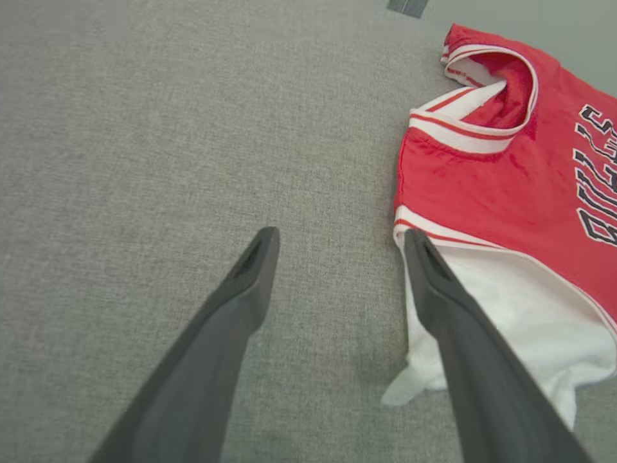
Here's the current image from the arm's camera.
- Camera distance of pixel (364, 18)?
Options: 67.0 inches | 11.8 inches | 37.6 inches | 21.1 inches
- 11.8 inches
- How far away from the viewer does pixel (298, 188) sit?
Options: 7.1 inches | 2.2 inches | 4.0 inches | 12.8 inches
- 7.1 inches
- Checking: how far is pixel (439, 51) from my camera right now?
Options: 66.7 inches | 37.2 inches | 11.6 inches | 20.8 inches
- 11.6 inches
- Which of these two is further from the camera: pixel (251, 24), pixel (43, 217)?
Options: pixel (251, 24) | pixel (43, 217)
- pixel (251, 24)
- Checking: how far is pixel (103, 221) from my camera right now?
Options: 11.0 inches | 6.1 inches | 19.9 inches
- 6.1 inches
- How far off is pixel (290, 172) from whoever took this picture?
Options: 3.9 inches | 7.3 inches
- 7.3 inches
